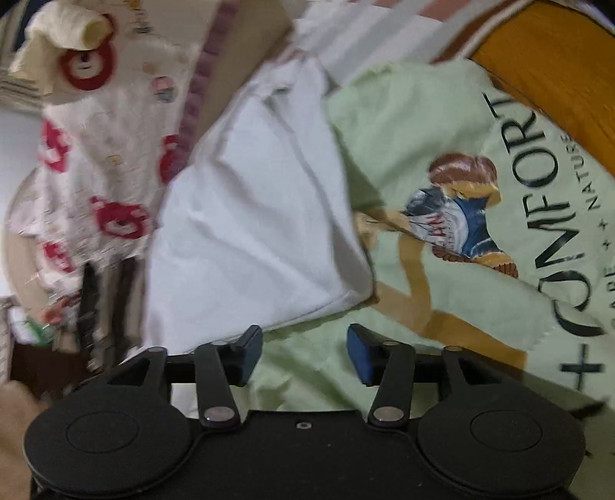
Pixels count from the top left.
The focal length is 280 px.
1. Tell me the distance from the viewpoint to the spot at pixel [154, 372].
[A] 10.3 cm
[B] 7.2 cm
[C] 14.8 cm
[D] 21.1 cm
B
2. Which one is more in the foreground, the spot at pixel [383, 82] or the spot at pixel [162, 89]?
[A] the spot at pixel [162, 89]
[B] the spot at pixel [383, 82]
B
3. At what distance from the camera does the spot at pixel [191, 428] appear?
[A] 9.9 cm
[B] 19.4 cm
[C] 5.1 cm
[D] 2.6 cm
C
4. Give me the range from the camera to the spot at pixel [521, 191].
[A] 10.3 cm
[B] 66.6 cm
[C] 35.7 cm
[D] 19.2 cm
A
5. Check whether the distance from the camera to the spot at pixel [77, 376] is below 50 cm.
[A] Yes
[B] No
B
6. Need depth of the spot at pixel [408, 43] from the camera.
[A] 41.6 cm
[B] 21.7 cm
B
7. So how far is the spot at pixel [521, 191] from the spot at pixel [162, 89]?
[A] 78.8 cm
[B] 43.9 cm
A
